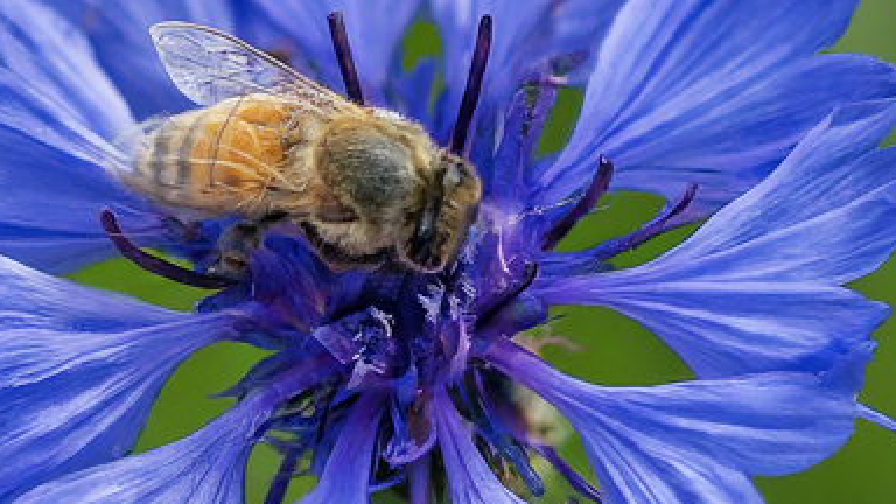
Depth to the honey bee at (297, 157), please. (Unit: cm) Just the number.
7.8
Work out how far the dark purple stamen at (472, 87) is from the camera's viewpoint. (Unit: cm) Just the number.
8.4
Guess how far the blue petal at (778, 257) is from the lens. (Unit: cm) Just the number.
7.5
Looking at this photo, what's the depth of the spot at (526, 113), in cm? Just the number.
8.4
From where this photo was taken, how far away is the spot at (24, 185), in cm? Just the number.
8.2
How far off is the spot at (381, 47) from whoever took this picture, in cm? Just the number.
9.5
Camera distance of the spot at (656, 59), in cm? Just the number.
8.3
